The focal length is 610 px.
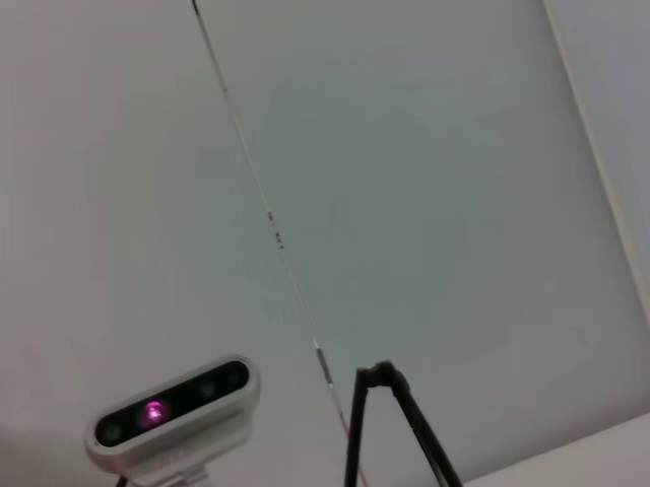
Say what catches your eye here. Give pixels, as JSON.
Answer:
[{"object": "glasses", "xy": [354, 431]}]

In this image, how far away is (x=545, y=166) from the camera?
74.5cm

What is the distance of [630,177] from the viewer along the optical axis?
2.354 feet

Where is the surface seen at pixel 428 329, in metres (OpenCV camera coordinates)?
(0.115, 0.101, 0.736)

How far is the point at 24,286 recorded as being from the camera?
678mm

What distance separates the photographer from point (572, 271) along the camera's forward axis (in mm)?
755

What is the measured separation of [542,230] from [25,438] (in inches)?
25.18

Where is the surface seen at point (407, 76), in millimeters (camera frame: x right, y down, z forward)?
(88, -197, 719)

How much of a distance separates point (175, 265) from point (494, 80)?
16.93 inches

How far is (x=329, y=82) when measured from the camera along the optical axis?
708 millimetres

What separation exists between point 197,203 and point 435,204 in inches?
10.90

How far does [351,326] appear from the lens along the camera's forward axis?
0.72 metres

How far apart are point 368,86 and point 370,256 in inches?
7.76

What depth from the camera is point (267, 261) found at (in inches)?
27.90

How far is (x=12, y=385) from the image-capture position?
2.236 feet
